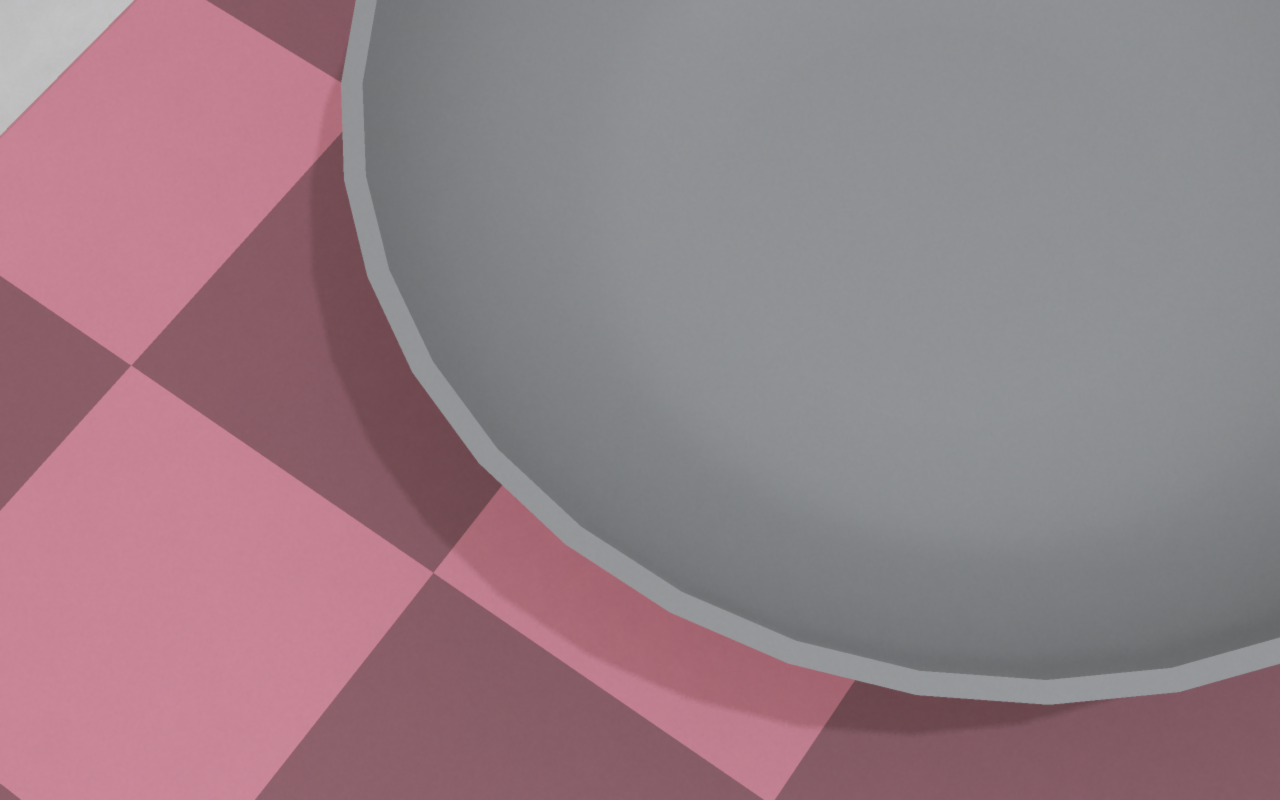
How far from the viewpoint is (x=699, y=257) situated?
285 mm

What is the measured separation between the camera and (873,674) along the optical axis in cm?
21.7

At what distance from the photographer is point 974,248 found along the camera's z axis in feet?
0.934

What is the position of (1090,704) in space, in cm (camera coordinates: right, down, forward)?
(6.4, 4.3, 25.8)

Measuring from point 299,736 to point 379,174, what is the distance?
0.263 ft

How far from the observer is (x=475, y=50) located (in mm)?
279

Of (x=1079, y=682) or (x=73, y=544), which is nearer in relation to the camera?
(x=1079, y=682)

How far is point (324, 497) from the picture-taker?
273 millimetres

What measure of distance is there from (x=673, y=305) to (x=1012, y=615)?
72 mm

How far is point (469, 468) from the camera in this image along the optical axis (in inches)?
10.83

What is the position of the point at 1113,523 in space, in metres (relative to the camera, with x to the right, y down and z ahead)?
(0.068, 0.018, 0.260)

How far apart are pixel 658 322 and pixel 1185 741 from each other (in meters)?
0.098

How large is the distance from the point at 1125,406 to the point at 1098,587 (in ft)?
0.117

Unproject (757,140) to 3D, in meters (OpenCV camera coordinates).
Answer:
(0.019, -0.042, 0.294)

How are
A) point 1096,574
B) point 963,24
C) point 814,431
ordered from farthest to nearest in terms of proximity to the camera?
point 963,24
point 814,431
point 1096,574

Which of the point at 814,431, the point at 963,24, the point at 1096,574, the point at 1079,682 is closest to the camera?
the point at 1079,682

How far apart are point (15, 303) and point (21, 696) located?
6.5 centimetres

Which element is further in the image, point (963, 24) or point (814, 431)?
point (963, 24)

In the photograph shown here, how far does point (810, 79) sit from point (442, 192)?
2.72 inches

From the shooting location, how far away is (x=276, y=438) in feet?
0.911

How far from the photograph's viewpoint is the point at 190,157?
11.77 inches

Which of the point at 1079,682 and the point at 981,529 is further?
the point at 981,529

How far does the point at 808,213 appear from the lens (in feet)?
0.945
